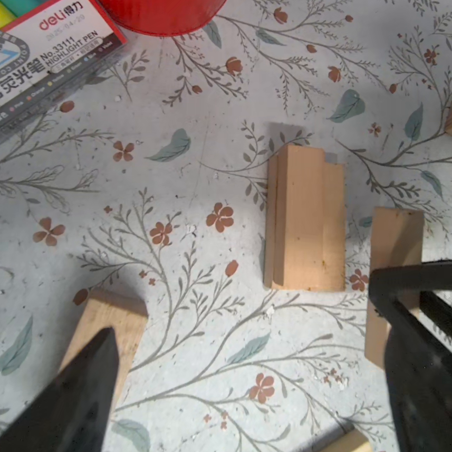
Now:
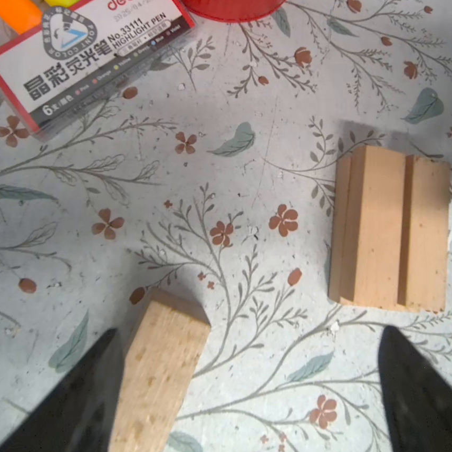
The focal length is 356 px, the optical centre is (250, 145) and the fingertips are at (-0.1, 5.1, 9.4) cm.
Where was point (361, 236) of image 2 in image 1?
[288, 226]
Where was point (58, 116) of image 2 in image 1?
out of view
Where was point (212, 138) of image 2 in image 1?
[149, 145]
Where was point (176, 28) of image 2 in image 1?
[108, 44]
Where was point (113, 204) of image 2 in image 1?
[54, 212]
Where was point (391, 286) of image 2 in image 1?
[316, 269]
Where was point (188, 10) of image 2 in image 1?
[120, 26]
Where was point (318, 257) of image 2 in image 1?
[254, 248]
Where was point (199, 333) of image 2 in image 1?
[137, 325]
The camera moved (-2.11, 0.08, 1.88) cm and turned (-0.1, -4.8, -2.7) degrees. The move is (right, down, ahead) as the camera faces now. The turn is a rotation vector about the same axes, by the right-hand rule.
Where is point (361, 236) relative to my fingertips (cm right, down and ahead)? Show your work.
Same point in image 1: (288, 226)
Lens distortion: small
With the camera's turn undone = (288, 226) rotated by (0.1, 4.8, 2.7) degrees = (315, 229)
Parallax in x = 315 - 361 = -46 px
Pixels from centre = 315 - 250 = 65 px
Depth = (focal length * move right - pixels from centre * move ahead) / parallax = (356 * (-2.11) - 65 * 1.88) / (-46) = (-751.16 - 122.2) / (-46) = -873.36 / (-46) = 19.0 cm
Right of the camera ≈ 5.9 cm
Down from the camera ≈ 4.5 cm
From the fingertips = (right, down, depth) - fingertips = (5.9, 4.5, 19.0) - (-0.1, 5.1, 9.4) = (6.0, -0.6, 9.6) cm
Would the fingertips close on that exact spot? no
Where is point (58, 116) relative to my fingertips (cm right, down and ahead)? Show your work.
Same point in image 1: out of view, so can't triangulate
Depth by eye ≈ 16.5 cm
Right of the camera = (x - centre x) * depth / focal length = (58 - 250) * 16.5 / 356 = -8.9 cm
Down from the camera = (y - centre y) * depth / focal length = (116 - 145) * 16.5 / 356 = -1.3 cm
From the fingertips = (right, down, depth) - fingertips = (-8.9, -1.3, 16.5) - (-0.1, 5.1, 9.4) = (-8.8, -6.4, 7.1) cm
Would the fingertips close on that exact spot? no
